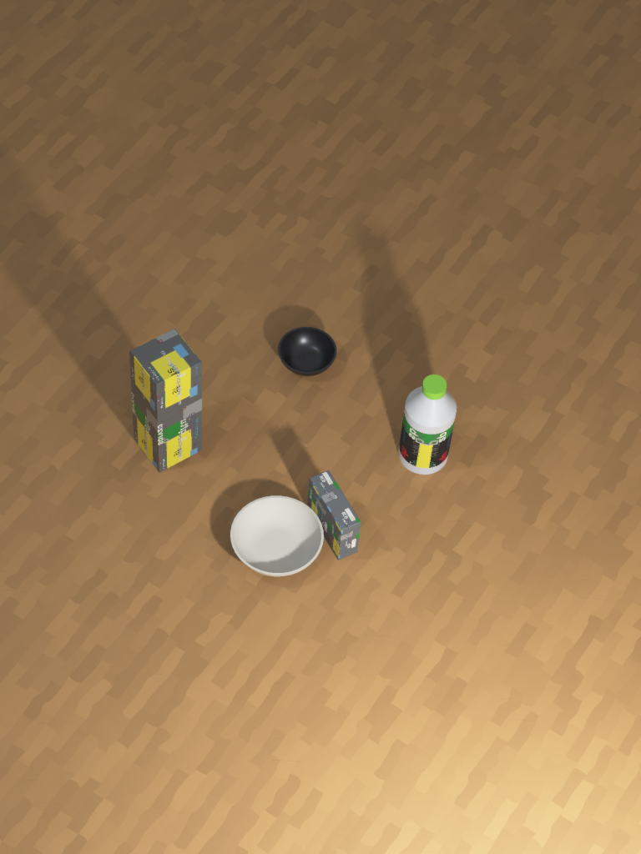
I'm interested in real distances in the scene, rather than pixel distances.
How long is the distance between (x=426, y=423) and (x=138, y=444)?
1.261 feet

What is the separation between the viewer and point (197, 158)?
9.158 feet

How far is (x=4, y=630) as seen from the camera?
7.640 feet

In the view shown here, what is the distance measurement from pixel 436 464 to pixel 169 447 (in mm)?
347

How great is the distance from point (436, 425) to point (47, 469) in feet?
1.665

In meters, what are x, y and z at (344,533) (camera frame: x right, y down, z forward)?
(0.030, 0.132, 2.360)

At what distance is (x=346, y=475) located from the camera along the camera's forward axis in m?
2.485

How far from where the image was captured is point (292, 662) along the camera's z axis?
232.4cm

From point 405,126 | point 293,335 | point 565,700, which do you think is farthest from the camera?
point 405,126

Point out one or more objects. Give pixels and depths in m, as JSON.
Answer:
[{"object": "bowl", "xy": [276, 535], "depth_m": 2.422}]

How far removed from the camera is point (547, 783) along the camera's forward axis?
2.249 metres

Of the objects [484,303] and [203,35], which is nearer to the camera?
[484,303]

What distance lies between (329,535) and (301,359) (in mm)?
294

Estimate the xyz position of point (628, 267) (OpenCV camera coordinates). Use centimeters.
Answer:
(44.0, -22.8, 271.4)

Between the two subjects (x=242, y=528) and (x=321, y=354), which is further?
(x=321, y=354)

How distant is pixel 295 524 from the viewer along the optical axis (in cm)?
242.8

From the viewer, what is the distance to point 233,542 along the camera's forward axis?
2381 mm

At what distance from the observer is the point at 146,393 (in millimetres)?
2363
